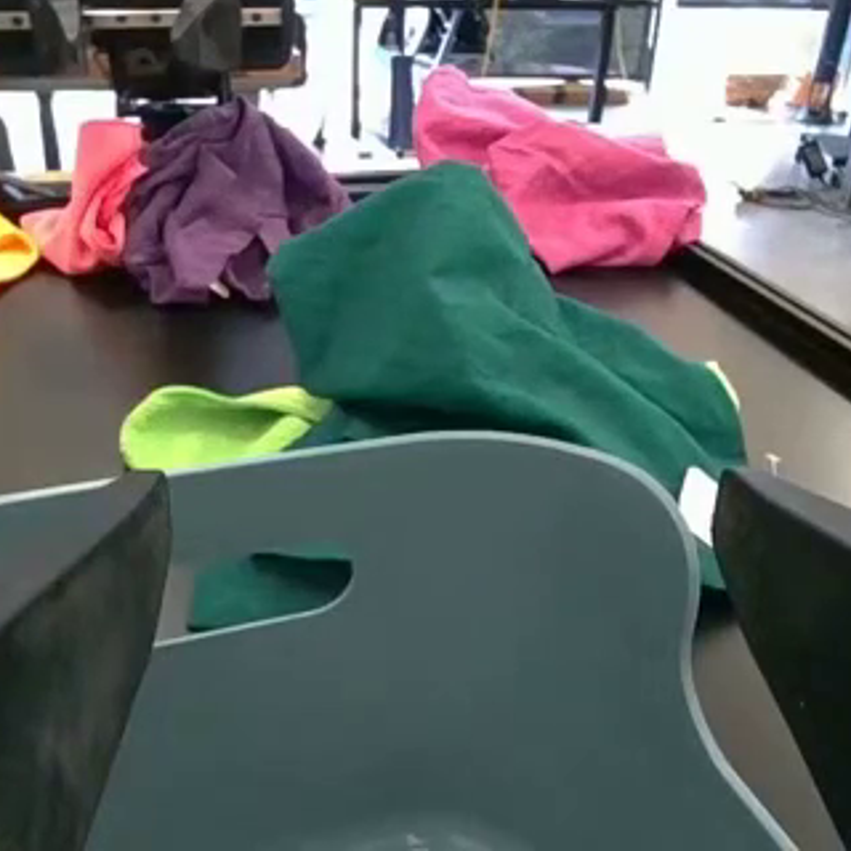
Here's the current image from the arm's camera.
Q: Determine whether the gripper is lined up with the green towel @ (x=442, y=341) to a tolerance of 3 centimetres. Answer yes or no.
A: no
Q: Range to the green towel @ (x=442, y=341) (centimetres)? Roughly is fine. Number only.
A: 34
